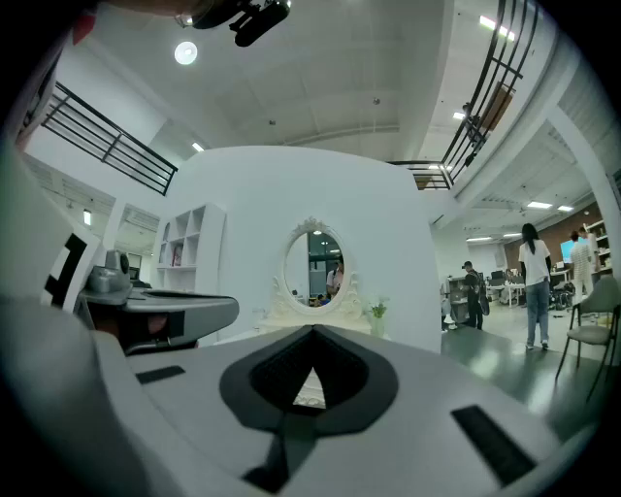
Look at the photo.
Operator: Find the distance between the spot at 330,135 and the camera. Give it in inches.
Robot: 156.4 inches.
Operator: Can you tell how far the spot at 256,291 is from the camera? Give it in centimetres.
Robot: 112.2 centimetres.
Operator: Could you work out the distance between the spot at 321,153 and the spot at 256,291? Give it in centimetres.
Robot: 143.2 centimetres.
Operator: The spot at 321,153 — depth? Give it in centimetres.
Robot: 132.5 centimetres.
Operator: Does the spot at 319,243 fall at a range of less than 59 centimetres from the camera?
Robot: No.
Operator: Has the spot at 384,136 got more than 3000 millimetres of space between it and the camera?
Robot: Yes.
